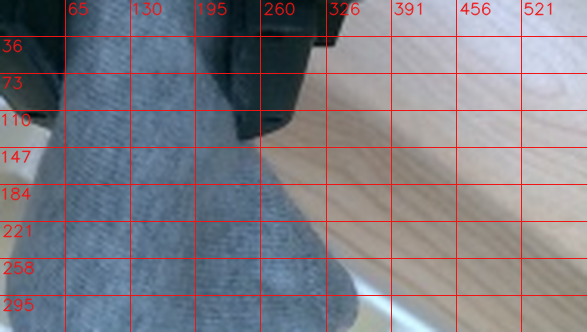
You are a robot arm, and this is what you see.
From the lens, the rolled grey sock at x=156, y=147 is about 3 in away.
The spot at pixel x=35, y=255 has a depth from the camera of 3 in.
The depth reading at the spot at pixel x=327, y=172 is 9 in.
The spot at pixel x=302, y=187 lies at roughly 9 in from the camera.
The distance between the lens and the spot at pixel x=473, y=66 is 9 in.
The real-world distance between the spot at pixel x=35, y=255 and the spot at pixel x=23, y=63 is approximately 1 in.
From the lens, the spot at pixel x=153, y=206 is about 3 in away.
